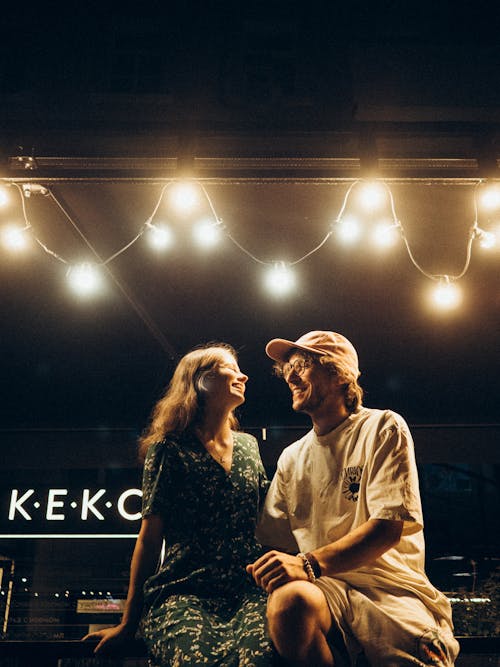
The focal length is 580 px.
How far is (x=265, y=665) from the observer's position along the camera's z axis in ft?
5.81

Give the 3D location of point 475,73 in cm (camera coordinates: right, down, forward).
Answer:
(187, -215, 482)

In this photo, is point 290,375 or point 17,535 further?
point 17,535

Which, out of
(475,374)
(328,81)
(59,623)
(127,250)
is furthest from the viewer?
(59,623)

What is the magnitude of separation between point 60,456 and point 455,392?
211 inches

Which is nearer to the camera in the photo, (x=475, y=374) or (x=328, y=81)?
(x=328, y=81)

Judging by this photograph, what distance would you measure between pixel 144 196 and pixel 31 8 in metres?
3.73

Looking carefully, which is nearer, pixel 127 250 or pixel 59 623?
pixel 127 250

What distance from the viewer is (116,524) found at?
7.43 metres

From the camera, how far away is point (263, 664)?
5.82ft

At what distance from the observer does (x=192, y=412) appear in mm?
2650

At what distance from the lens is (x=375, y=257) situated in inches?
182

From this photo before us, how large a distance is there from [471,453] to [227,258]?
5016 millimetres

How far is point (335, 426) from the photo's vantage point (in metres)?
2.39

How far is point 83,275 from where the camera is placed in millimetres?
3818

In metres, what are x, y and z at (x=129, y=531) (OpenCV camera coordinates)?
(-1.52, 2.50, 7.36)

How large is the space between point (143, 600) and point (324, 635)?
2.47 feet

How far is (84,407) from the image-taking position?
8.04 meters

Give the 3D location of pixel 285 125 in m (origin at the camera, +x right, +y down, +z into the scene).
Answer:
(0.18, -1.07, 3.00)

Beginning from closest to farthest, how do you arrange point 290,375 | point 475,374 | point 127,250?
point 290,375 < point 127,250 < point 475,374

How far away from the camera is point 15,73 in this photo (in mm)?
5789

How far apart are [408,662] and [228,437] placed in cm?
119

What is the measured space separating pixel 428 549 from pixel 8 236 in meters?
7.40
